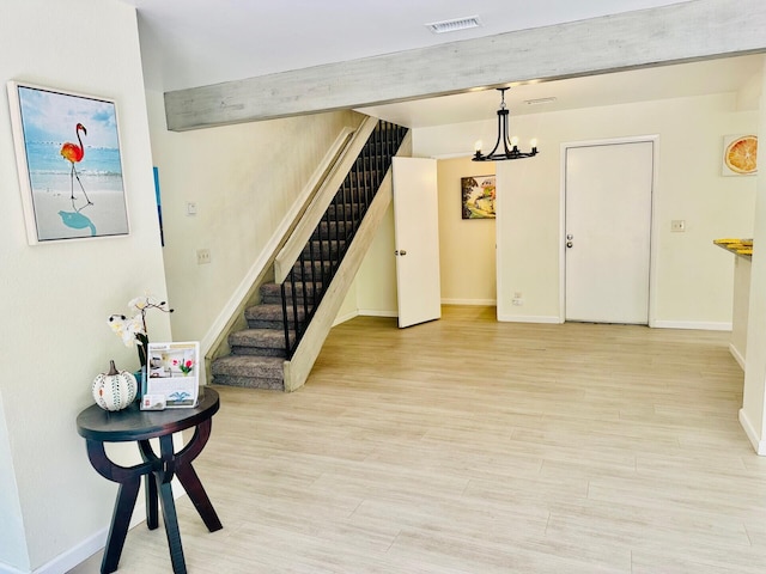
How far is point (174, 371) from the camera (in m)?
2.203
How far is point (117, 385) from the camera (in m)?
2.131
